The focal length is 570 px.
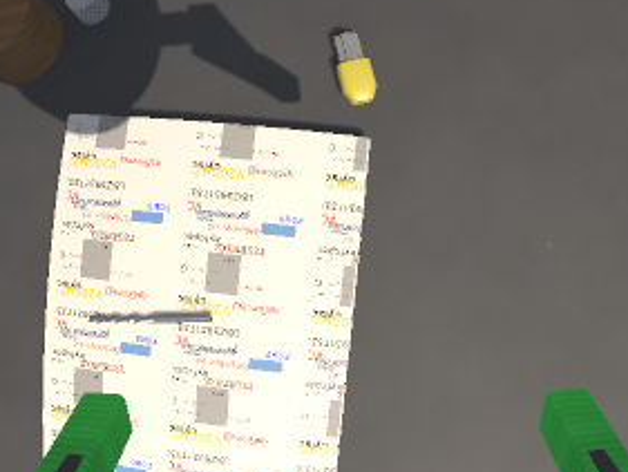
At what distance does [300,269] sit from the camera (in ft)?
0.870

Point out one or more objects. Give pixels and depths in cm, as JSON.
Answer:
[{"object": "book", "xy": [231, 376], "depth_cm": 26.3}, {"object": "cylinder", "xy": [7, 27], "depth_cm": 23.7}, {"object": "gear", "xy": [88, 1], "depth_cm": 26.2}, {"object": "plug", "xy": [354, 70], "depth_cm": 26.9}]

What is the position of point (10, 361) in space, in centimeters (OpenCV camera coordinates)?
(-16.5, 6.6, 27.3)

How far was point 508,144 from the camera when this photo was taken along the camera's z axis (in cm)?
28.0

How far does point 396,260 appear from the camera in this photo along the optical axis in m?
0.277

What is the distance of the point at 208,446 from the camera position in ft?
0.857

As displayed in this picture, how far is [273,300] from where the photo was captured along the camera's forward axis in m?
0.265

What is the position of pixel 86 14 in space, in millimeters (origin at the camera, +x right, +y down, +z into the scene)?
(-120, -116, 268)

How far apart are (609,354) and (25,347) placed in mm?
314

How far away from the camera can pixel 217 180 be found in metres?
0.267

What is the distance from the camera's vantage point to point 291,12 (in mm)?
282

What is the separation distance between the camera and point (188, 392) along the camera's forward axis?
10.33 inches
